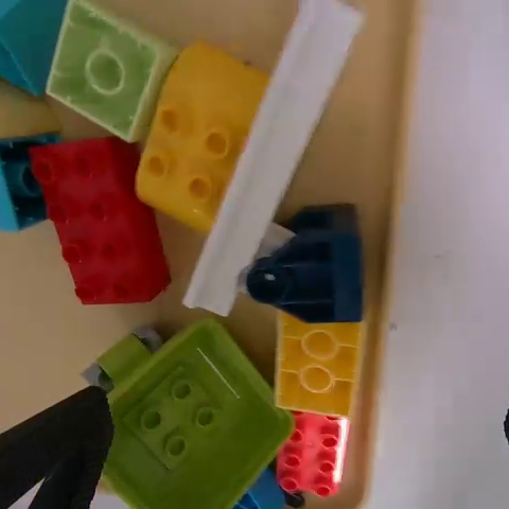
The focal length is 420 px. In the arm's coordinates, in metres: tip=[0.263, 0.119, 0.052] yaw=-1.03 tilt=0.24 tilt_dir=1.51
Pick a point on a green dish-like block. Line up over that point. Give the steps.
Green dish-like block: at (193, 414)
Spot straight below the gripper: (337, 318)
Offset right in the image ≈ -0.059 m
Offset up in the image ≈ -0.051 m
Image right, in the arm's axes = (cos(yaw), sin(yaw)) = (cos(-1.03), sin(-1.03)) = (0.515, -0.857)
Image up, in the arm's axes = (-sin(yaw), cos(yaw)) = (0.857, 0.515)
Move = offset right × image right + offset up × image up = -0.059 × (0.515, -0.857) + (-0.051) × (0.857, 0.515) = (-0.074, 0.024) m
Target = tip + move = (0.263, 0.119) + (-0.074, 0.024) = (0.189, 0.143) m
Length of the move = √((-0.074)² + 0.024²) = 0.078 m
Lined up already (within 0.02 m)? 0.078 ≥ 0.02, so no
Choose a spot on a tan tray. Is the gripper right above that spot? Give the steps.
Tan tray: at (13, 340)
Spot straight below the gripper: (337, 318)
Offset right in the image ≈ -0.174 m
Offset up in the image ≈ -0.046 m
Image right, in the arm's axes = (cos(yaw), sin(yaw)) = (cos(-1.03), sin(-1.03)) = (0.515, -0.857)
Image up, in the arm's axes = (-sin(yaw), cos(yaw)) = (0.857, 0.515)
Move = offset right × image right + offset up × image up = -0.174 × (0.515, -0.857) + (-0.046) × (0.857, 0.515) = (-0.129, 0.125) m
Target = tip + move = (0.263, 0.119) + (-0.129, 0.125) = (0.134, 0.244) m
Length of the move = √((-0.129)² + 0.125²) = 0.180 m
Lined up (within 0.02 m)? 0.180 ≥ 0.02, so no
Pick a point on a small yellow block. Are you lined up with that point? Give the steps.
Small yellow block: at (319, 366)
Spot straight below the gripper: (337, 318)
Offset right in the image ≈ -0.008 m
Offset up in the image ≈ -0.028 m
Image right, in the arm's axes = (cos(yaw), sin(yaw)) = (cos(-1.03), sin(-1.03)) = (0.515, -0.857)
Image up, in the arm's axes = (-sin(yaw), cos(yaw)) = (0.857, 0.515)
Move = offset right × image right + offset up × image up = -0.008 × (0.515, -0.857) + (-0.028) × (0.857, 0.515) = (-0.028, -0.008) m
Target = tip + move = (0.263, 0.119) + (-0.028, -0.008) = (0.235, 0.111) m
Length of the move = √((-0.028)² + (-0.008)²) = 0.029 m
Lined up (within 0.02 m)? 0.029 ≥ 0.02, so no
